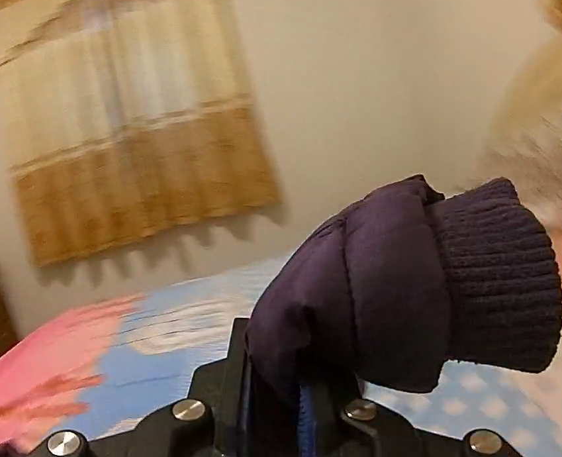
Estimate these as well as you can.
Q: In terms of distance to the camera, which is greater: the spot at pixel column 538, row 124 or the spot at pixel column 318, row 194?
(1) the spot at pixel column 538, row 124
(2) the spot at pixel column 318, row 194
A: (2) the spot at pixel column 318, row 194
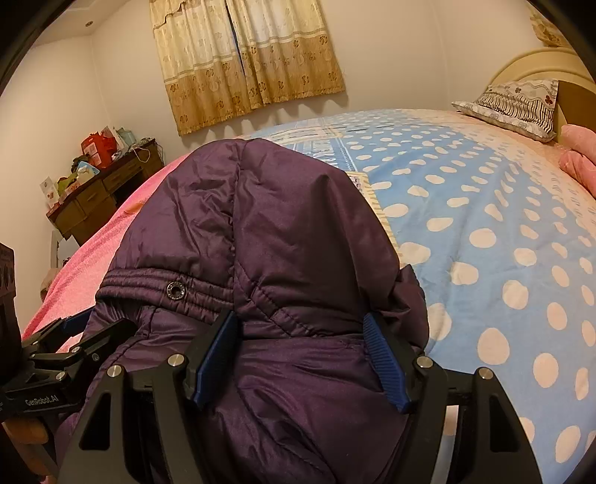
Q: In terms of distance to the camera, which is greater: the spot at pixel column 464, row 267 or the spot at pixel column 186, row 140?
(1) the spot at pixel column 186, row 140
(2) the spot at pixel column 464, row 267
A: (1) the spot at pixel column 186, row 140
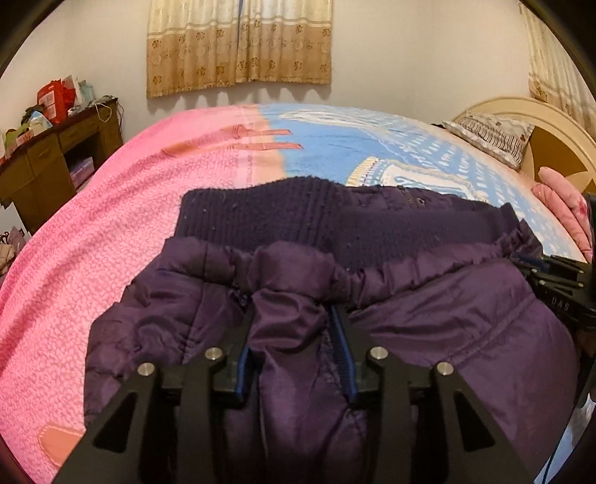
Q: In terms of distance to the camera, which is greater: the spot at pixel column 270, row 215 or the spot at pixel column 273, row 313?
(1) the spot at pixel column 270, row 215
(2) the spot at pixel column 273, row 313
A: (1) the spot at pixel column 270, row 215
